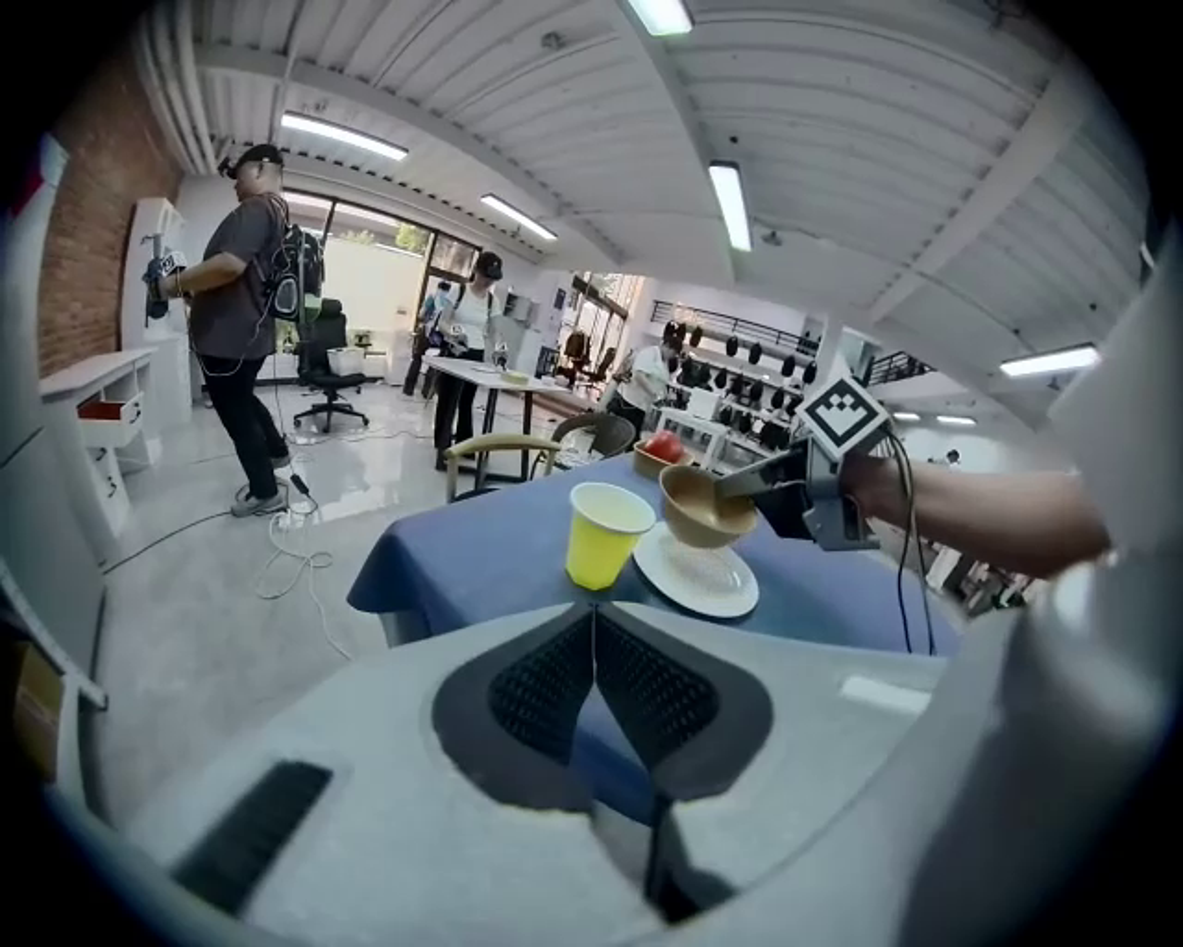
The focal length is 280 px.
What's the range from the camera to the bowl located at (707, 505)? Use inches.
About 12.5 in
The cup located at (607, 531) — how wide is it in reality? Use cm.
About 5.6 cm
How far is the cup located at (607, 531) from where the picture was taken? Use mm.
About 208 mm
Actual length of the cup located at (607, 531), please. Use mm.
About 93 mm
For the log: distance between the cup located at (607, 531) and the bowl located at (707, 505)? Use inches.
About 6.5 in
